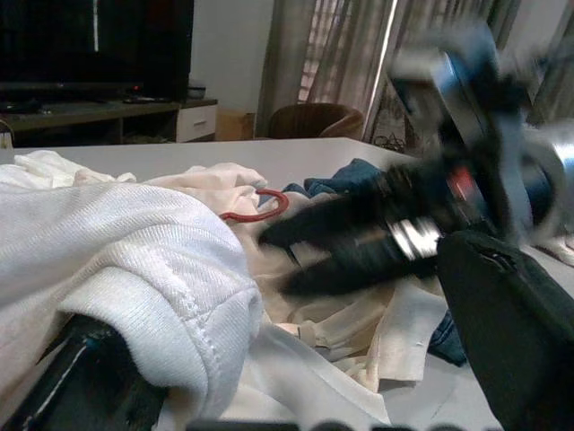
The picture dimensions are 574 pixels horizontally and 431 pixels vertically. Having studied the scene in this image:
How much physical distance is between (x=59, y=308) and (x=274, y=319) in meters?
0.215

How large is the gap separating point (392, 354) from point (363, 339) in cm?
2.3

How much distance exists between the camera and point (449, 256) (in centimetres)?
9.1

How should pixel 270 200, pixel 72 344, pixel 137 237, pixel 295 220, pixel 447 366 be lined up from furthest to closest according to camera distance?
pixel 270 200, pixel 447 366, pixel 295 220, pixel 137 237, pixel 72 344

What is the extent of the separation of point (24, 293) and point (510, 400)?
0.113 metres

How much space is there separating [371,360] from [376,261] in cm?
10.1

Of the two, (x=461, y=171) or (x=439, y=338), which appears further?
(x=439, y=338)

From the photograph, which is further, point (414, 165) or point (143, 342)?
point (414, 165)

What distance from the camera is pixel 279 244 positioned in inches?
8.00

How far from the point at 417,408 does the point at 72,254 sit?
0.226m

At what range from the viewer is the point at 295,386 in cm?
20.1

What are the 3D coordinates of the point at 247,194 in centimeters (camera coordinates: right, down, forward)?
(-5.0, -2.5, 41.9)

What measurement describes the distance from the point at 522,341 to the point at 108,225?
0.094 metres

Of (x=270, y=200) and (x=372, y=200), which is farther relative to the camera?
(x=270, y=200)

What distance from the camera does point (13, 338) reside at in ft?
0.254

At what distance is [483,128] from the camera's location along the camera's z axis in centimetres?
14.9

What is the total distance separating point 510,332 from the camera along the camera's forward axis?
6.8 centimetres

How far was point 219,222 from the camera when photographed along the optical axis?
0.100 meters

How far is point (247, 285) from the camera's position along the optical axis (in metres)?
0.089

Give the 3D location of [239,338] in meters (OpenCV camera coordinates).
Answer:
(-0.011, 0.027, 0.080)

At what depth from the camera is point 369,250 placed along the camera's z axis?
170mm

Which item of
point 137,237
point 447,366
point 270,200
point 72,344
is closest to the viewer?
point 72,344

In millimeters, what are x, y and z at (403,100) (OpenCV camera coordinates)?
(51, -53, 164)
